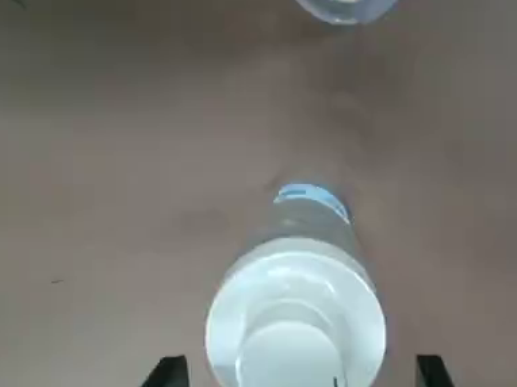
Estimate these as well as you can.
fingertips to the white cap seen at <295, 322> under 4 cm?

Yes.

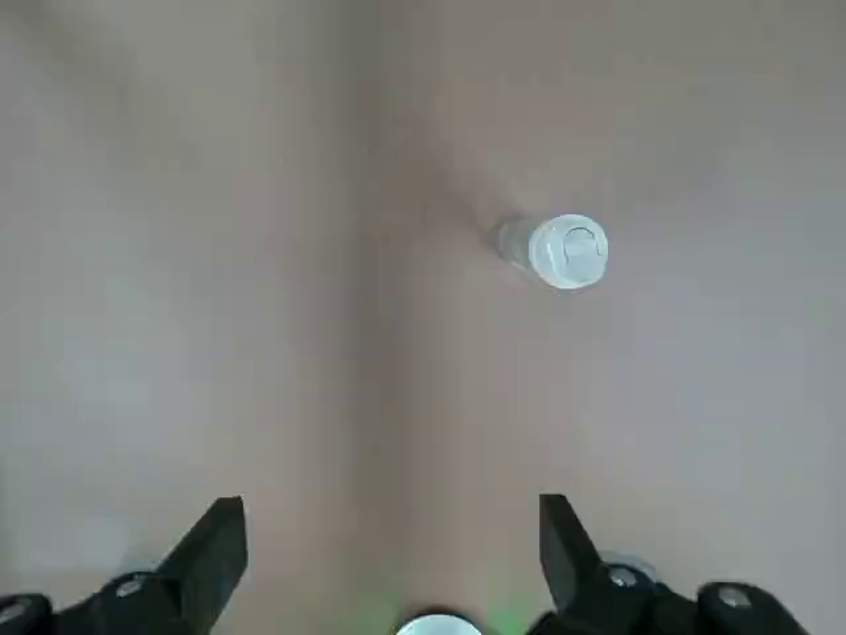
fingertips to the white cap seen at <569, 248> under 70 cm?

Yes.

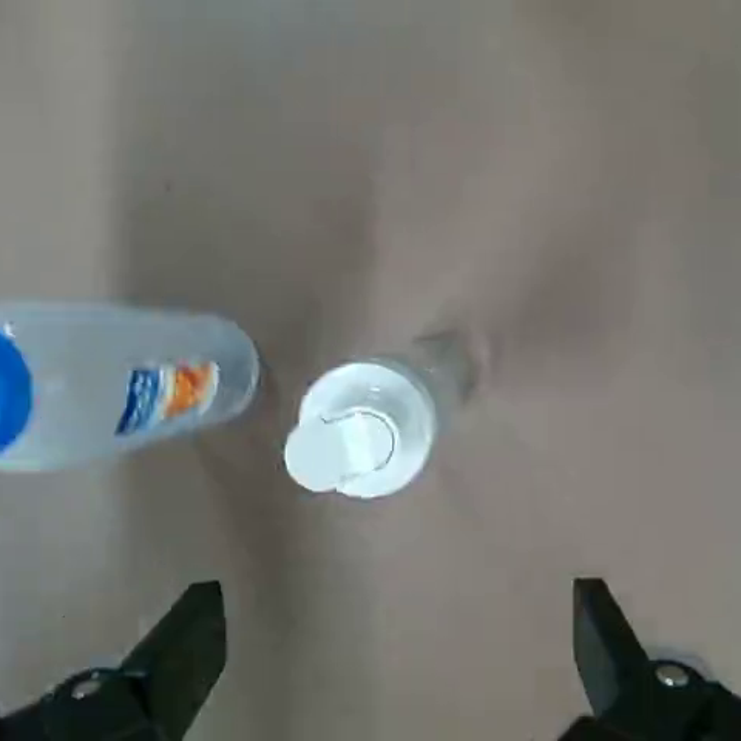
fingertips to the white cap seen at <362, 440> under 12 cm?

Yes.

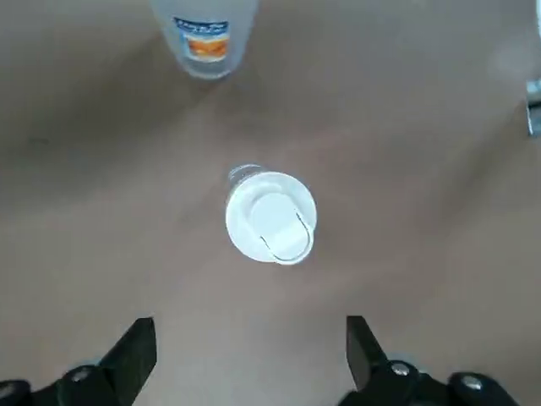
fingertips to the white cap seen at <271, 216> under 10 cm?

Yes.

